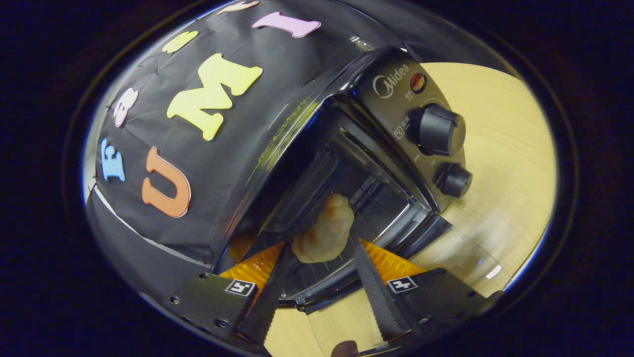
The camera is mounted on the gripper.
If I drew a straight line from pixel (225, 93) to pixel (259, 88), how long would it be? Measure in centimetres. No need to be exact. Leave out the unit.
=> 13
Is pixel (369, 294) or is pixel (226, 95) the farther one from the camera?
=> pixel (226, 95)
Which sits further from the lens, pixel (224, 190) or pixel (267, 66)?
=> pixel (224, 190)
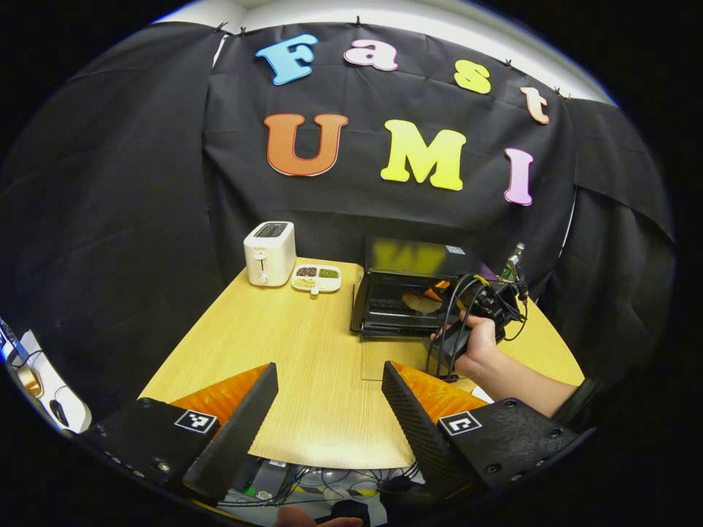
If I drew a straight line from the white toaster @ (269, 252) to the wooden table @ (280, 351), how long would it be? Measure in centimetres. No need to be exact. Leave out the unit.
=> 28
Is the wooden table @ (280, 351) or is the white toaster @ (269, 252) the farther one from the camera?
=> white toaster
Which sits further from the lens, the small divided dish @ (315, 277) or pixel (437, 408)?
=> small divided dish @ (315, 277)
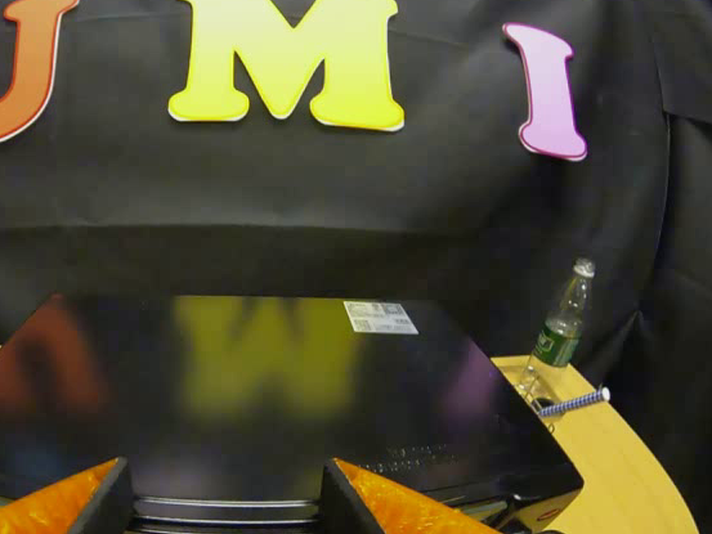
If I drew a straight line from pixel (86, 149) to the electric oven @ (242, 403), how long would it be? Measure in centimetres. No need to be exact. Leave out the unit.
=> 46
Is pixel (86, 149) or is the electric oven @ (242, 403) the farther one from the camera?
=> pixel (86, 149)
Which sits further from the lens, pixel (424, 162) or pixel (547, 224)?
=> pixel (547, 224)
